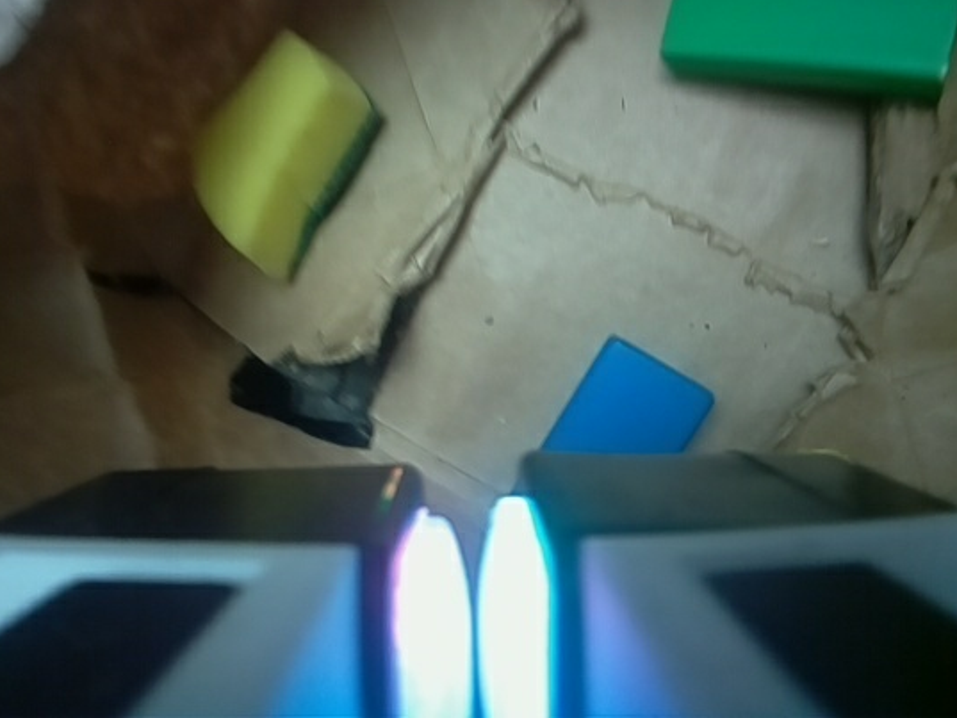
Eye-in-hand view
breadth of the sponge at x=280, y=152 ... 1.7 in
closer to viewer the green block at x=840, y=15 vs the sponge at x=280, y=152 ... the green block
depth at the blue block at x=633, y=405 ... 5.8 in
